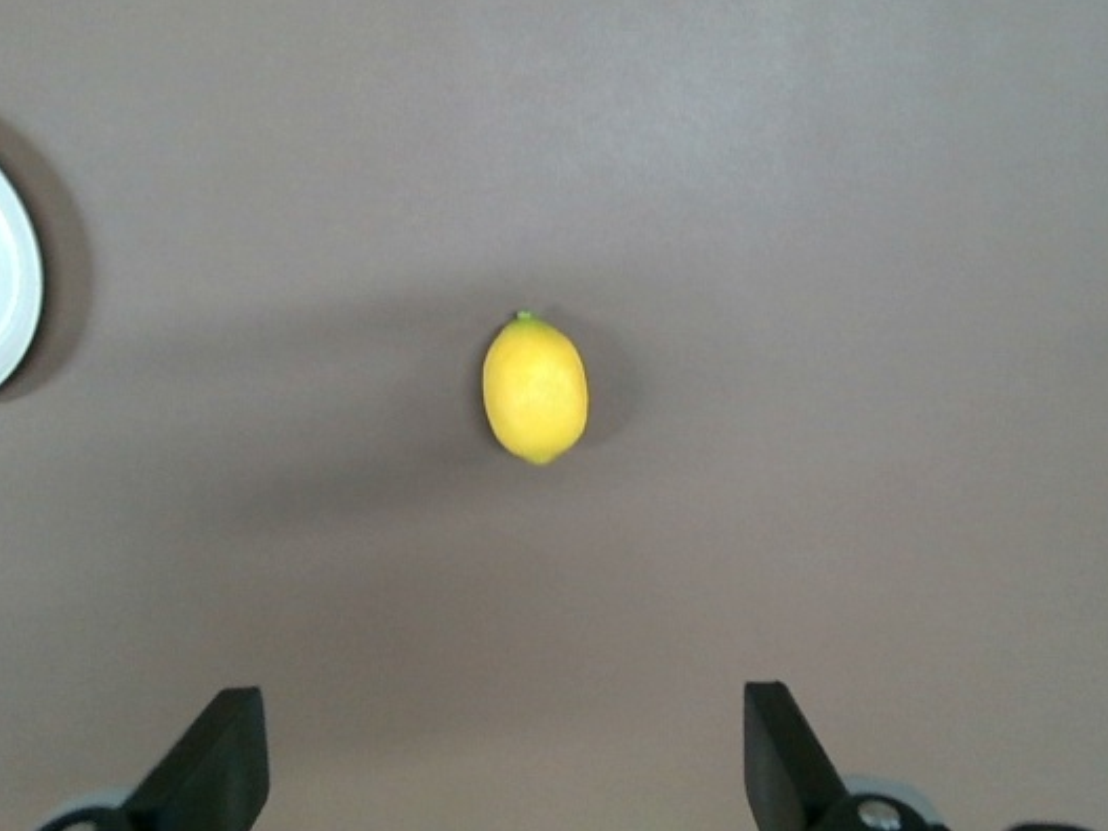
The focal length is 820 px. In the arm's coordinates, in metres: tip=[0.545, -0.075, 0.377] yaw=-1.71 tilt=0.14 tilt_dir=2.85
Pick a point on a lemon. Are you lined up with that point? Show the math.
Lemon: pixel (537, 390)
Going straight down, the gripper lands at: (547, 365)
Gap right in the picture ~ -0.006 m
Gap up in the picture ~ -0.014 m
Picture right, in the arm's axes = (cos(yaw), sin(yaw)) = (cos(-1.71), sin(-1.71)) = (-0.139, -0.990)
Picture up, in the arm's axes = (-sin(yaw), cos(yaw)) = (0.990, -0.139)
Move = gap right * picture right + gap up * picture up = -0.006 * (-0.139, -0.990) + (-0.014) * (0.990, -0.139) = (-0.013, 0.008) m
Goal = tip + move = (0.545, -0.075) + (-0.013, 0.008) = (0.532, -0.067) m
Distance to move = sqrt((-0.013)**2 + 0.008**2) = 0.015 m
Lined up (within 0.02 m)? 0.015 < 0.02, so yes
